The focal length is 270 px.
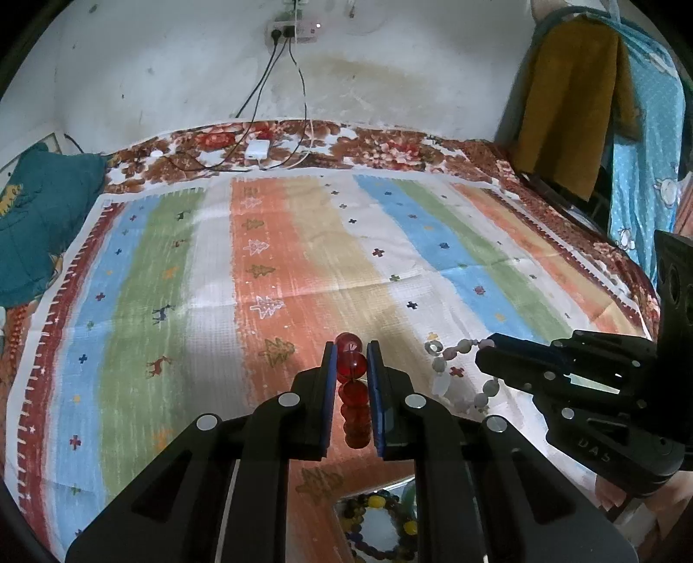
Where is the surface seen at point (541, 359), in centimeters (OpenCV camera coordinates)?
(10.8, 4.2, 11.9)

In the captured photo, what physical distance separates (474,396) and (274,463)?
0.28 meters

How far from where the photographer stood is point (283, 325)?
307 mm

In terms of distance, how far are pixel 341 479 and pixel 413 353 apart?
169mm

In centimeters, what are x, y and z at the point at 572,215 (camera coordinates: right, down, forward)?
(96.6, -31.0, 83.1)

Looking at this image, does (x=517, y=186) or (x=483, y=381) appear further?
(x=517, y=186)

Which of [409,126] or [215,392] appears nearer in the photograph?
[215,392]

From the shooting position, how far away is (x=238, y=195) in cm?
51.5

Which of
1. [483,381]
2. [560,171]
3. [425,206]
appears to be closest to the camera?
[483,381]

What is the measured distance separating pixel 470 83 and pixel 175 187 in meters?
1.25

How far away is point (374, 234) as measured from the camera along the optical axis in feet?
1.59

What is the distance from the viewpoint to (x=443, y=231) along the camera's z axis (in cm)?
53.7

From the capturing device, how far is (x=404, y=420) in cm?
7.2

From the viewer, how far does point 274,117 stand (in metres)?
0.80

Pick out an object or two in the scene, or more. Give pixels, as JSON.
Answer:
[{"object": "pale bead bracelet", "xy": [455, 368]}]

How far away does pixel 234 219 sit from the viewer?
453 millimetres

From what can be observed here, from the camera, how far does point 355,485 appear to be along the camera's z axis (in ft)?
0.61

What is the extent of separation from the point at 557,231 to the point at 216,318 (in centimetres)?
103.5
